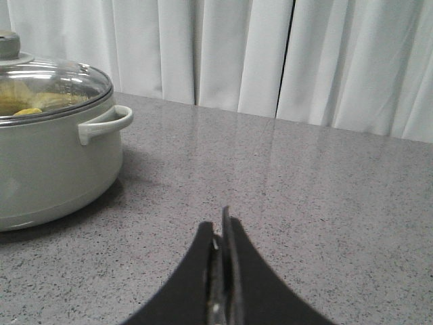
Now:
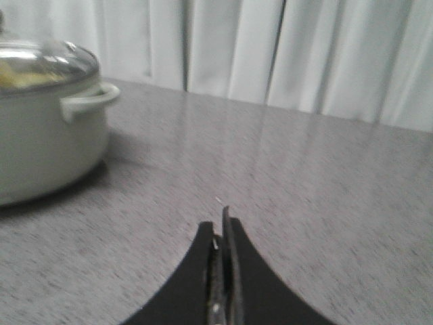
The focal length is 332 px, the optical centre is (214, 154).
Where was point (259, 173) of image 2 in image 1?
[271, 191]
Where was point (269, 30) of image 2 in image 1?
[278, 45]
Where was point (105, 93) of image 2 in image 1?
[119, 115]
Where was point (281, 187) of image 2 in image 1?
[293, 205]
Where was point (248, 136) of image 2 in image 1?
[259, 151]
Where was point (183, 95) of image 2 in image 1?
[194, 109]
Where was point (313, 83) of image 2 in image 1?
[323, 96]
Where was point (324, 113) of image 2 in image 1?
[334, 126]
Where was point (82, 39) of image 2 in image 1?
[94, 55]
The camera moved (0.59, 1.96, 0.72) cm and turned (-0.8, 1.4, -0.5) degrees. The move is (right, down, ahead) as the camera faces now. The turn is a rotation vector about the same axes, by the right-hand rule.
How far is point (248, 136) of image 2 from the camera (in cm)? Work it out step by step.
Match in image 1: (259, 151)
Lens distortion: small
Corrected for the turn = (259, 151) rotated by (0.8, -1.4, 0.5) degrees = (251, 147)
Shift in y = 147 - 136 = 11 px
Pixels from centre = 147 - 154 = -7 px
Depth = (focal length * move down - pixels from centre * move ahead) / shift = (332 * 1.96 - (-7) * 0.72) / 11 = (650.72 - (-5.04)) / 11 = 655.76 / 11 = 59.6 cm
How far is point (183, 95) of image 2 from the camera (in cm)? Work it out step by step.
Match in image 1: (194, 109)
Lens distortion: small
Corrected for the turn = (194, 109) rotated by (0.8, -1.4, 0.5) degrees = (186, 104)
Shift in y = 104 - 95 = 9 px, too small to triangulate
Depth by eye ~ 77.5 cm
